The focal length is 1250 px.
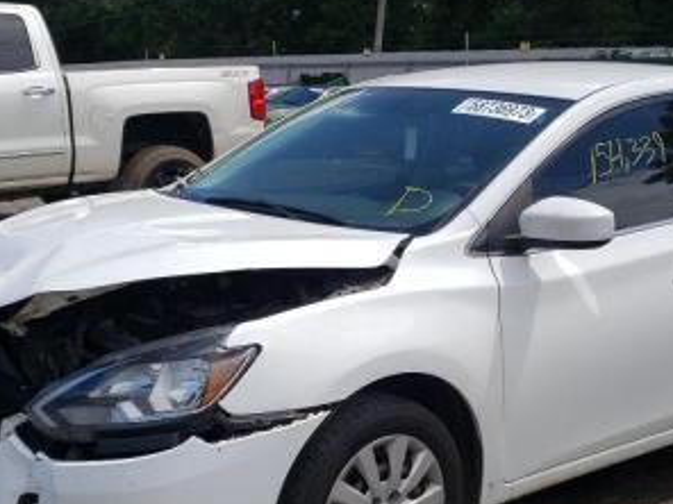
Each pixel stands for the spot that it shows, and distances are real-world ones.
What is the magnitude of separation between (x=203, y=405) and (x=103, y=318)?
76 centimetres

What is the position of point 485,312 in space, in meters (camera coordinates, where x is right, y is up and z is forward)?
(0.47, -0.19, 3.90)

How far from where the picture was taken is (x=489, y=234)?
4019mm

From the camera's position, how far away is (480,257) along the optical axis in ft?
13.0

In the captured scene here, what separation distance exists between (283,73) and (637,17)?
2085 centimetres

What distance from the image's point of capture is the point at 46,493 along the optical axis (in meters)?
3.29

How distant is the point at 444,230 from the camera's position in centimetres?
398

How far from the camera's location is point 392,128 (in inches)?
184

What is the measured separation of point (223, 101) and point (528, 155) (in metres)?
7.23

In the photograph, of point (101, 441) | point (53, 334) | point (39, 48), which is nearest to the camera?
point (101, 441)

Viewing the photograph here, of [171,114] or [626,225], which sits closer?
[626,225]

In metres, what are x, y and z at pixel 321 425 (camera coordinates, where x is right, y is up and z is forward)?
(-0.04, -0.49, 3.50)

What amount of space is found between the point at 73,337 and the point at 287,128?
1.63 metres

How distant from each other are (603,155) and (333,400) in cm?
154

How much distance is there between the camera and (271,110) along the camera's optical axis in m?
22.3

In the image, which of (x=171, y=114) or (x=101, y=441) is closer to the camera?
(x=101, y=441)

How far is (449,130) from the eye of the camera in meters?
4.51

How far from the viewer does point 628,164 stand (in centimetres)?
453

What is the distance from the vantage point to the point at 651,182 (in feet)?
15.1

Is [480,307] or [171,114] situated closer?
[480,307]

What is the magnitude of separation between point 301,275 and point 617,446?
1419 millimetres

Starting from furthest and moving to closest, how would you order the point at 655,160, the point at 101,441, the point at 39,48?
the point at 39,48 → the point at 655,160 → the point at 101,441

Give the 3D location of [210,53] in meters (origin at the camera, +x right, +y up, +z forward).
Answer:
(-7.01, 11.04, 71.44)
